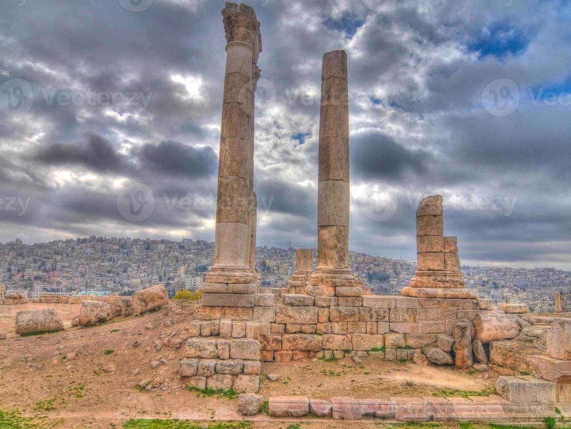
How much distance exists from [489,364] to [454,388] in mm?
2318

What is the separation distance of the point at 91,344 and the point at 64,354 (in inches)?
28.4

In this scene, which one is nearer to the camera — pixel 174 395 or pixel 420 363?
pixel 174 395

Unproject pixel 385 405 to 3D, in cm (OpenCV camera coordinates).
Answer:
(197, 376, 697)

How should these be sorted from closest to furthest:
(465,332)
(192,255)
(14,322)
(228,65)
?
(465,332), (228,65), (14,322), (192,255)

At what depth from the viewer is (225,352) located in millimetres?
8894

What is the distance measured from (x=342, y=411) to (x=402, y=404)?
47.9 inches

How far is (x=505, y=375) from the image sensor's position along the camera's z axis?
8.80 metres

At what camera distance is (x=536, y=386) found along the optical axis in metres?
7.13

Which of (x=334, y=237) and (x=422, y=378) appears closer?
(x=422, y=378)

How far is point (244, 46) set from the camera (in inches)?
461

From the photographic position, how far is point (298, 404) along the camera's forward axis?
697 centimetres

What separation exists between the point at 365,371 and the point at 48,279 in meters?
56.2

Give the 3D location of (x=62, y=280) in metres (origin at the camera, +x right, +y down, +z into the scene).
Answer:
(-32.55, 9.66, 52.30)

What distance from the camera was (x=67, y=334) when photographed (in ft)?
39.3

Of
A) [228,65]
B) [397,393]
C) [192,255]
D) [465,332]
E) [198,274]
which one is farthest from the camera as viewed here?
[192,255]

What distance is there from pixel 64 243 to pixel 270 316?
81.7 metres

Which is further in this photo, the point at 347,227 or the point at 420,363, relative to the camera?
the point at 347,227

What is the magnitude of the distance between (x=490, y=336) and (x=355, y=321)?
3.82 meters

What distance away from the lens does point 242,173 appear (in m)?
11.0

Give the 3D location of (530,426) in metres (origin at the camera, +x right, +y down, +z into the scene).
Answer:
(4.71, 4.07, 6.78)

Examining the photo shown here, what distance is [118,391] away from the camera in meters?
7.98

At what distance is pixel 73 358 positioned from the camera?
30.9ft
